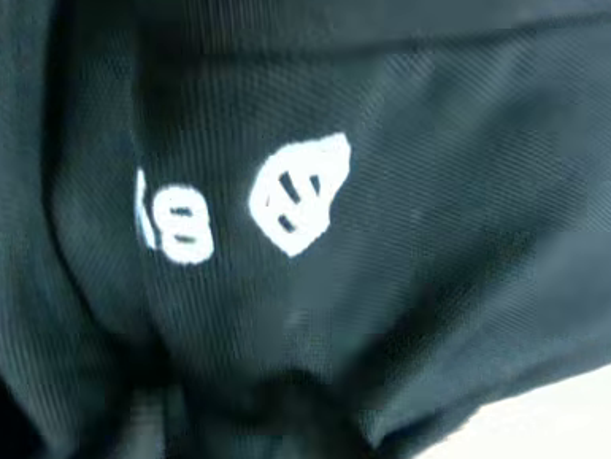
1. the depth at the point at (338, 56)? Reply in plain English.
The point at (338, 56) is at a depth of 107 millimeters.
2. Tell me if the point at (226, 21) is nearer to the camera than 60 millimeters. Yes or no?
no
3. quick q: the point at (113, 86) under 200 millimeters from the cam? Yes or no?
yes
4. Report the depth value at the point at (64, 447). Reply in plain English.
The range from the camera to the point at (64, 447) is 97 millimeters.
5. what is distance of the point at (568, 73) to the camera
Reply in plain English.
The depth of the point at (568, 73) is 143 millimeters.
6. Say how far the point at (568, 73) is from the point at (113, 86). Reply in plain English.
The real-world distance between the point at (568, 73) and the point at (113, 86) is approximately 117 millimeters.
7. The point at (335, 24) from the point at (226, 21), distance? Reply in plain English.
In the real scene, the point at (335, 24) and the point at (226, 21) are separated by 24 millimeters, point to point.
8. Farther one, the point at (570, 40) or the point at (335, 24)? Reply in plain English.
Out of the point at (570, 40) and the point at (335, 24), the one further from the camera is the point at (570, 40).
